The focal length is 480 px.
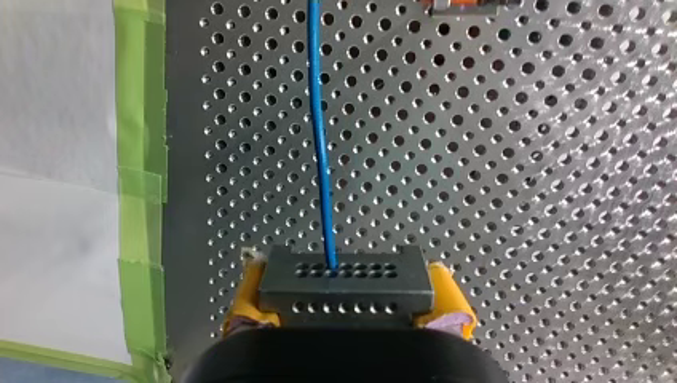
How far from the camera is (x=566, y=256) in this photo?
38.1cm

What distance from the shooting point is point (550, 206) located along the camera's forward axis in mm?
369

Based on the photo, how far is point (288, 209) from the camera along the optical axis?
399 mm

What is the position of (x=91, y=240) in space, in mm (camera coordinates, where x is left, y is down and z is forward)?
(228, 32, 443)

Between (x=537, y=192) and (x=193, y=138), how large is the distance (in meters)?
0.270

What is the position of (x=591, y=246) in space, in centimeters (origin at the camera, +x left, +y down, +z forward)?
(-19.4, 3.2, 37.4)

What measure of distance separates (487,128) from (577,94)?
62 mm

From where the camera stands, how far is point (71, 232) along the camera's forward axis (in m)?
0.444

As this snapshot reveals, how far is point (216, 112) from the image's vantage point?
0.375 m

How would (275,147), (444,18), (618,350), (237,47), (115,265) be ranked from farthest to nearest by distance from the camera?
(115,265), (618,350), (275,147), (237,47), (444,18)

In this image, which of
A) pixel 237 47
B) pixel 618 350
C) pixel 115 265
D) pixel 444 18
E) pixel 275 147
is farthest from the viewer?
pixel 115 265

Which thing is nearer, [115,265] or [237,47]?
[237,47]

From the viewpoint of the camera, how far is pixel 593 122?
0.340 meters

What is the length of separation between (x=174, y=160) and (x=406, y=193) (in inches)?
7.54

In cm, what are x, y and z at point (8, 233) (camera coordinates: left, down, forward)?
(31.7, 2.7, 46.1)

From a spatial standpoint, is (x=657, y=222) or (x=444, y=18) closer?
(x=444, y=18)

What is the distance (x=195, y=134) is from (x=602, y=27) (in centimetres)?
30.1

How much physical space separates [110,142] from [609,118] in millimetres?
383

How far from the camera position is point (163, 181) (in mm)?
406

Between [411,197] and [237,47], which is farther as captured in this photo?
[411,197]

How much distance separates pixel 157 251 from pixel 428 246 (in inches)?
9.51

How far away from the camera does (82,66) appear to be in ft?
1.249

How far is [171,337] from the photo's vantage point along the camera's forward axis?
1.551ft
